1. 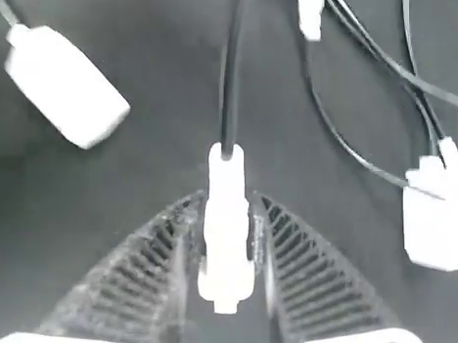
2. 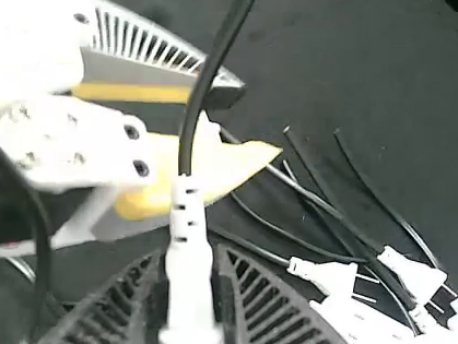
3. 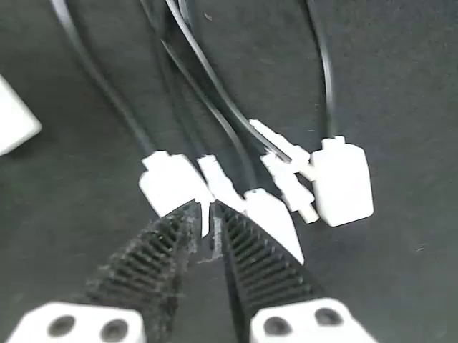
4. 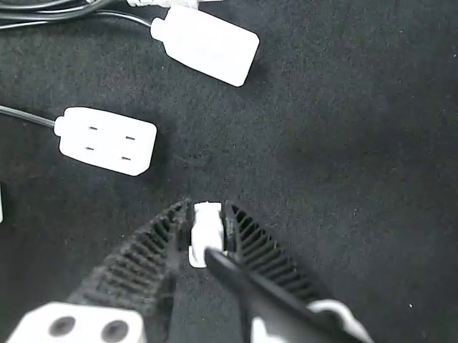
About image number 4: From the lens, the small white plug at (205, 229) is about 12.0 centimeters away.
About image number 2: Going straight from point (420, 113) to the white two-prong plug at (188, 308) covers 30.5 centimeters.
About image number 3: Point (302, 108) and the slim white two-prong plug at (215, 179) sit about 7.2 centimeters from each other.
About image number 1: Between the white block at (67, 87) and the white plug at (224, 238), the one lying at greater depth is the white block.
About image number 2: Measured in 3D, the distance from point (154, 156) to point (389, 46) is 32.3 centimeters.
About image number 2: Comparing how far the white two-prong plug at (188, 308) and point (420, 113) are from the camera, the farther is point (420, 113).
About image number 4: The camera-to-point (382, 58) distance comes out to 19.3 centimeters.
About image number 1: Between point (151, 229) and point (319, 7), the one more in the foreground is point (151, 229).
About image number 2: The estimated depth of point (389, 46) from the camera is 39.8 centimeters.
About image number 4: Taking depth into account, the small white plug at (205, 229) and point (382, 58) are 15.2 centimeters apart.
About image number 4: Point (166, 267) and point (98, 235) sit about 13.2 centimeters from each other.
